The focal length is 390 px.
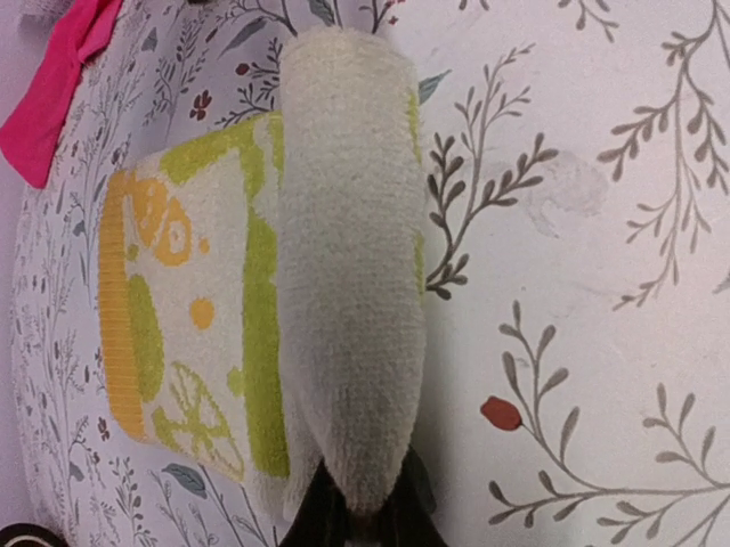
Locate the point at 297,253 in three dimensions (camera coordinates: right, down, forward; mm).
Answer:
(-14, -3, 81)

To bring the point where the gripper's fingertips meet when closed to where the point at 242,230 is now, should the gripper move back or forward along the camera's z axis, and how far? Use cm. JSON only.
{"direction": "forward", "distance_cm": 1.9}

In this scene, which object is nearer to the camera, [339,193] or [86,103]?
[339,193]

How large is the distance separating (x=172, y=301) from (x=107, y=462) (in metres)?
0.152

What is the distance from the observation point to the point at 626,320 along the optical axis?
77mm

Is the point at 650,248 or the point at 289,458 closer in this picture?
the point at 650,248

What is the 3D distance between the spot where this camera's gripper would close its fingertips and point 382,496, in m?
0.026

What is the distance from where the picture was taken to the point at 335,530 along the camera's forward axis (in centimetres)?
6.5

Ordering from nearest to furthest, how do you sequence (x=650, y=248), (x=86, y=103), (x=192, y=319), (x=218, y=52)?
1. (x=650, y=248)
2. (x=192, y=319)
3. (x=218, y=52)
4. (x=86, y=103)

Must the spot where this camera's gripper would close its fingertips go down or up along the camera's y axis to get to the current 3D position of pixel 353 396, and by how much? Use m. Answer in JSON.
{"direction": "up", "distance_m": 0.027}

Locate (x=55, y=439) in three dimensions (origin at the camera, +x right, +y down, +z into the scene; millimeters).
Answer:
(-267, 149, 243)

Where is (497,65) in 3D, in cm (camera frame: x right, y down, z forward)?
(4.0, -6.0, 9.9)

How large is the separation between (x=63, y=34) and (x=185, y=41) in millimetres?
291

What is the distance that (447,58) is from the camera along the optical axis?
107 mm

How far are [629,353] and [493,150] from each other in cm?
6.3

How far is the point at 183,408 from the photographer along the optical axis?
0.128 meters

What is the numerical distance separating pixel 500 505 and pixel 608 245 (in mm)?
72

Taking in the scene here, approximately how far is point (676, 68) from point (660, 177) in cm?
3.4

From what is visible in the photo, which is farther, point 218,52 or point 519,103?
point 218,52

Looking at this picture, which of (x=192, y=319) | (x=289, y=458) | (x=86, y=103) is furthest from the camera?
(x=86, y=103)

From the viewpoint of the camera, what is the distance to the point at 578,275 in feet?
0.277

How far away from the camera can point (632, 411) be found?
2.89 inches

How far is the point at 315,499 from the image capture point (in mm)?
68

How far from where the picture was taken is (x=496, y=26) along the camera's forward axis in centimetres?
10.0

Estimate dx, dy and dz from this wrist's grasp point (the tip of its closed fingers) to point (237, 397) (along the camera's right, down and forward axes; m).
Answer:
(-0.039, -0.012, 0.019)

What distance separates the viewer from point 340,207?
0.257 ft

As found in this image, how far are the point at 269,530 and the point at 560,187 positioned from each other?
150mm
